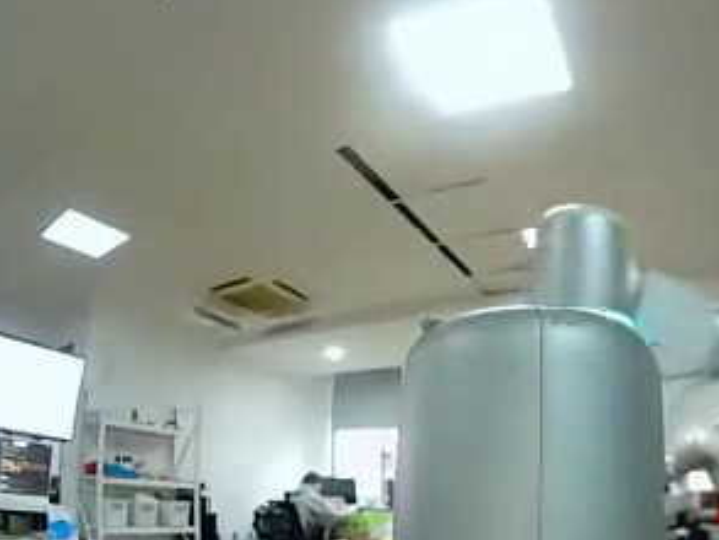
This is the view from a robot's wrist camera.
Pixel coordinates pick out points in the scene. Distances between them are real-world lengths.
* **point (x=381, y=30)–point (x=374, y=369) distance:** 4.41 metres
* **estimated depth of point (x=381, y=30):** 1.96 metres
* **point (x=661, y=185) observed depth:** 2.53 metres
